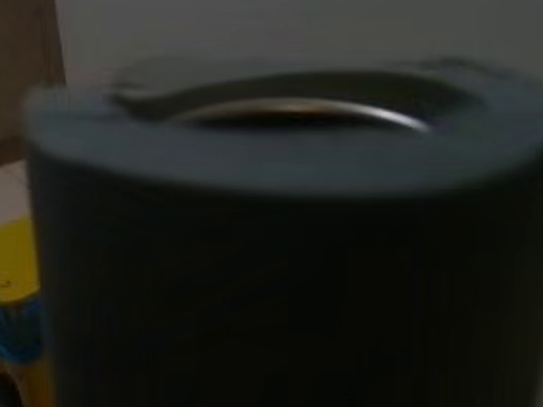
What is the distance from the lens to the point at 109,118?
83 millimetres

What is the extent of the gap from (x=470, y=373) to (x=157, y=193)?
0.050 m

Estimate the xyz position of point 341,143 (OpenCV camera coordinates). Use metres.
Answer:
(0.007, -0.006, 0.082)

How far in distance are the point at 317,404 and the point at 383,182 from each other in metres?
0.020

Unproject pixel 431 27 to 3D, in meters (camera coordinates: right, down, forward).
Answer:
(0.122, -0.138, 0.636)

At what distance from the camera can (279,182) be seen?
2.62 inches

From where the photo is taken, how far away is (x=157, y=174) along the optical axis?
0.066 m

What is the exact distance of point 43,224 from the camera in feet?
0.244

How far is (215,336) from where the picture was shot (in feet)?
0.215

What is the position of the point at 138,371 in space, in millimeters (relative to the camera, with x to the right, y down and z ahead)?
(-12, 15, 67)

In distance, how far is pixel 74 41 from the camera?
3.565ft

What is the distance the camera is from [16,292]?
105.5cm

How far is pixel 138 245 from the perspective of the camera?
6.7 centimetres

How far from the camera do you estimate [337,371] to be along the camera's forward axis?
0.222ft
